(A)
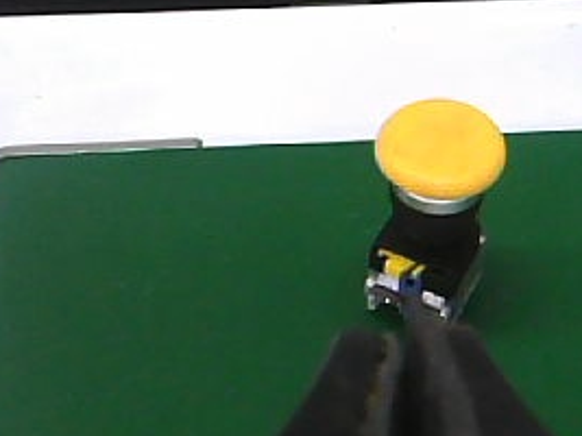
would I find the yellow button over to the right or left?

Right.

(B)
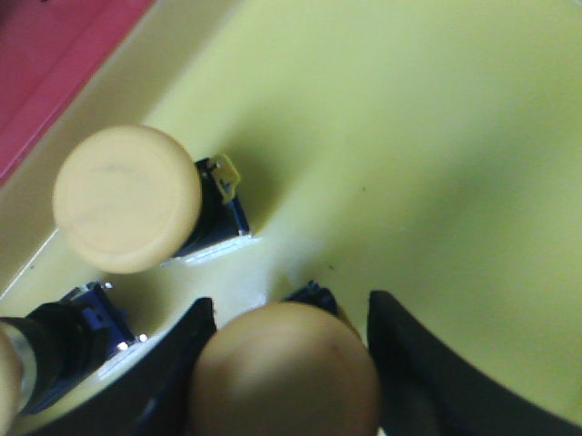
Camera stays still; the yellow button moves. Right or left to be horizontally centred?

Right.

